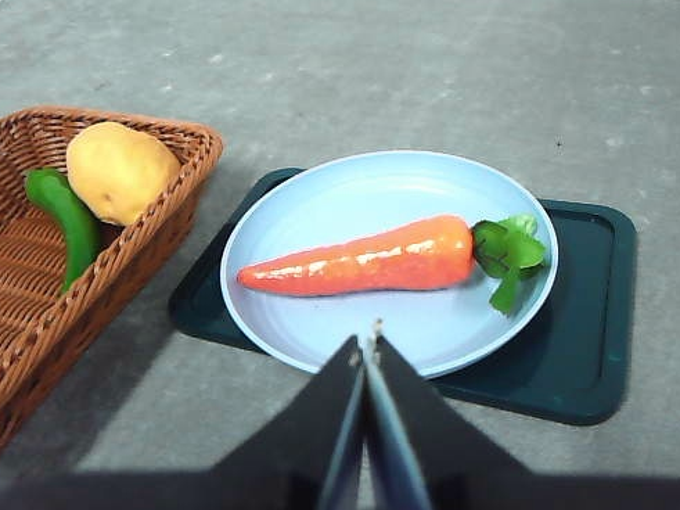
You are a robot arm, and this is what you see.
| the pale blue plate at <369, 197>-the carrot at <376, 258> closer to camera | carrot |
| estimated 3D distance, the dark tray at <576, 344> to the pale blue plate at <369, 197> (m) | 0.168 |
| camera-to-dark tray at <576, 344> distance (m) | 0.328 |
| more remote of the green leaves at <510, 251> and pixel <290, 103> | pixel <290, 103> |
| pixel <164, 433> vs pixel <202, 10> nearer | pixel <164, 433> |
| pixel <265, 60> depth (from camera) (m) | 0.636 |
